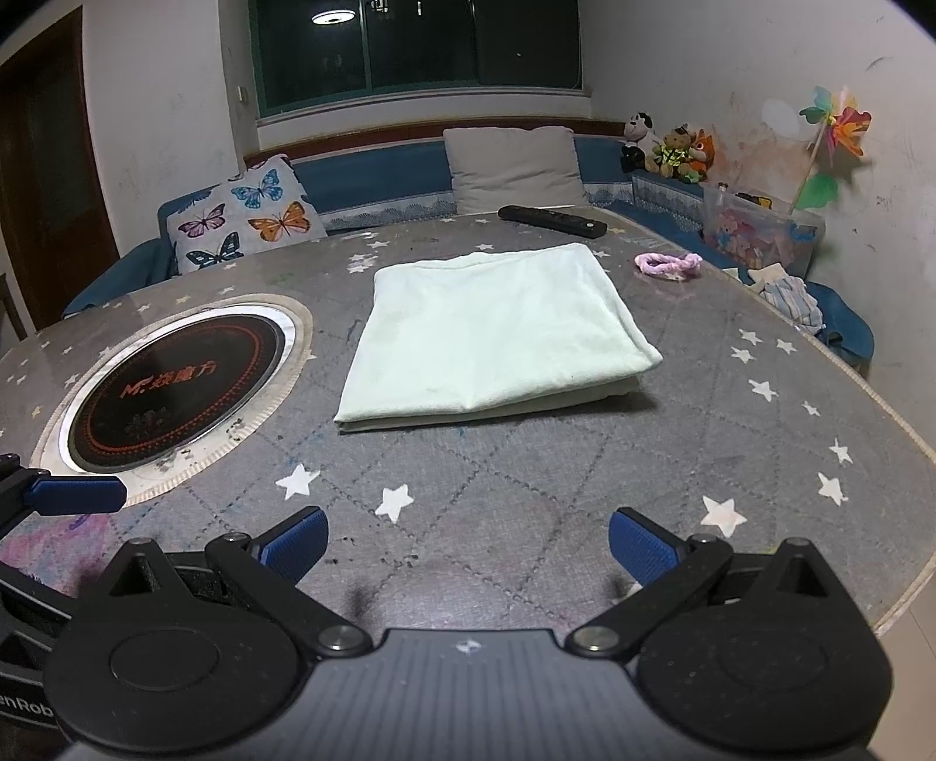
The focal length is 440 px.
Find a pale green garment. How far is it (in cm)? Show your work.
Position in the image: (498, 333)
Edge pixels: (355, 353), (632, 315)
Size in the image = sqrt((632 - 355)^2 + (353 - 315)^2) = 280 px
Real size ≈ 18.5 cm
Distance = focal length * real size / size in the image = 440 * 18.5 / 280 = 29.1 cm
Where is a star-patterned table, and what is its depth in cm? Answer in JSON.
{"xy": [585, 468], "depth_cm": 22.5}
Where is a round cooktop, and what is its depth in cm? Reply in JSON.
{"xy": [175, 392], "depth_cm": 30.9}
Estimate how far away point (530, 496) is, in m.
0.21
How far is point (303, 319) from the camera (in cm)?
38.4
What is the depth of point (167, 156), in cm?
148.4
